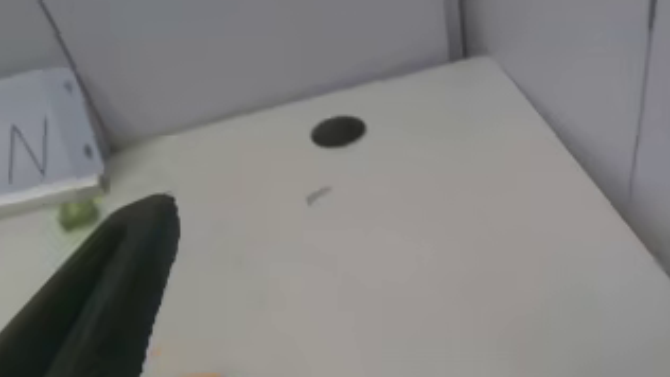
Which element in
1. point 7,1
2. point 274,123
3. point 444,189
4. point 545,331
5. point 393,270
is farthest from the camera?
point 274,123

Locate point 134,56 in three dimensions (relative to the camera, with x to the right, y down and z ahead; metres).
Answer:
(-0.205, -0.135, 0.740)

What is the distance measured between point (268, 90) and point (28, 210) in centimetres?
28.2

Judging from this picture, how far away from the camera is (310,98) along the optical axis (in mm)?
805

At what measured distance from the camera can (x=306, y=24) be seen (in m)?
0.760

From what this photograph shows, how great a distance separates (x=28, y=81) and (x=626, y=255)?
0.584 m

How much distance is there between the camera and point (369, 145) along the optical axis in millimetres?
711

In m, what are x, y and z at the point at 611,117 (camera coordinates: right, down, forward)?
(0.235, -0.060, 0.576)

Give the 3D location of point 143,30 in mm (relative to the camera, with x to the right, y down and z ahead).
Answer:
(-192, -158, 728)

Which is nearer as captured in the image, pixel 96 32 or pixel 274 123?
pixel 96 32

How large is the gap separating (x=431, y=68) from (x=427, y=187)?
22.8 cm

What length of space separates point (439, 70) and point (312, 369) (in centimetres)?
42.9

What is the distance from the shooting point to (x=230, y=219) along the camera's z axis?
0.657 metres

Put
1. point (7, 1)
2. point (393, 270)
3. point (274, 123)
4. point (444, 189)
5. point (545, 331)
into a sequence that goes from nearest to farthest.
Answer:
point (545, 331)
point (393, 270)
point (444, 189)
point (7, 1)
point (274, 123)

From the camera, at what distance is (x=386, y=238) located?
598mm

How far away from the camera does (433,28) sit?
79.7 centimetres

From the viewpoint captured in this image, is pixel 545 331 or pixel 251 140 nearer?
pixel 545 331

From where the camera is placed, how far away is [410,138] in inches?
27.89

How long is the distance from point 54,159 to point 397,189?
352 mm

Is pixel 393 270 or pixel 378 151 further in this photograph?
pixel 378 151

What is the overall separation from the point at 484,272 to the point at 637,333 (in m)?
0.126

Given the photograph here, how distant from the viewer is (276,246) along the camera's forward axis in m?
0.615

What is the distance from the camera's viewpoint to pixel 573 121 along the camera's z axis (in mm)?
646
